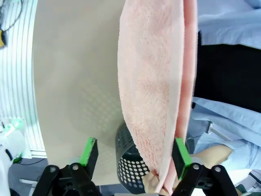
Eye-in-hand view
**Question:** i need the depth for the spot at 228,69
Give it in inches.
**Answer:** 15.3in.

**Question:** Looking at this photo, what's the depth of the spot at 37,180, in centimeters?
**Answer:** 152.6cm.

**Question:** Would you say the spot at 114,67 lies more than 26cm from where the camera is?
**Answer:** Yes.

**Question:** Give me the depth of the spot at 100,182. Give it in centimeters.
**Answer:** 61.6cm.

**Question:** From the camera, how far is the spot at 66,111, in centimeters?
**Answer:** 49.6cm.

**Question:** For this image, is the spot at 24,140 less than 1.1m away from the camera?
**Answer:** Yes.

